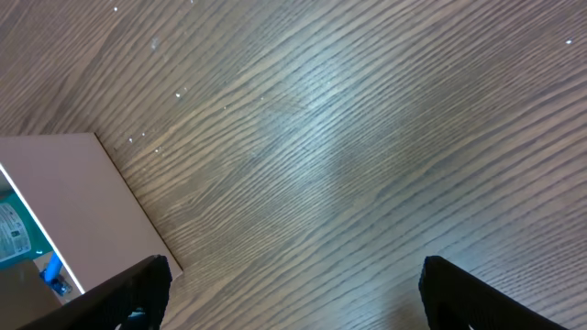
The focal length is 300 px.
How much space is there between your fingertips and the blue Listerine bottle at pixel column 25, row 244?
14.0 in
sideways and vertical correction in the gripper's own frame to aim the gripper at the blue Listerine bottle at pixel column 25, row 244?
left by 11.0 in, down by 5.3 in
